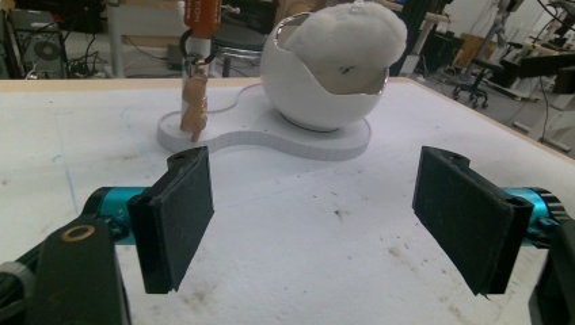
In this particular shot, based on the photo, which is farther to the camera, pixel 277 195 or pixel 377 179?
pixel 377 179

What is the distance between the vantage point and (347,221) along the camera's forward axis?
0.239 metres

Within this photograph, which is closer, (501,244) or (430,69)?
(501,244)

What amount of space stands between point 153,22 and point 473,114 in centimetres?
167.8

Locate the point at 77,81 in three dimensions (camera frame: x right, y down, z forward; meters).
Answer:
(-0.230, -0.089, 0.320)

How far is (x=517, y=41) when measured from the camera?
3.468 m

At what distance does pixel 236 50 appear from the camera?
1061mm

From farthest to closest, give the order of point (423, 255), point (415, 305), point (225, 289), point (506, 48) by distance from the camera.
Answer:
point (506, 48)
point (423, 255)
point (415, 305)
point (225, 289)

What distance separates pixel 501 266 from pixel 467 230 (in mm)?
11

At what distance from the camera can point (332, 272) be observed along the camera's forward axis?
19.4 centimetres

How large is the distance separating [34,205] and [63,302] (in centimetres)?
18.4

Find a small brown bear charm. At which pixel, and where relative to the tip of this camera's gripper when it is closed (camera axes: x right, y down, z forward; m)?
(193,110), offset (-0.092, -0.053, 0.144)

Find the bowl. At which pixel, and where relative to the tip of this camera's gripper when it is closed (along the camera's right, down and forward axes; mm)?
(319, 95), offset (20, -70, 160)

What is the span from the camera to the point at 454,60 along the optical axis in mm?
3705

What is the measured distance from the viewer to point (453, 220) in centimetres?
8.4

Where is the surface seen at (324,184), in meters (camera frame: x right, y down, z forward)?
(0.034, 0.021, 0.273)

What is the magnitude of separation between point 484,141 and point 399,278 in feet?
1.265

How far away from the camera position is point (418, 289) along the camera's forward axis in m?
0.200

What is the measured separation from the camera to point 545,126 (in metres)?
2.571
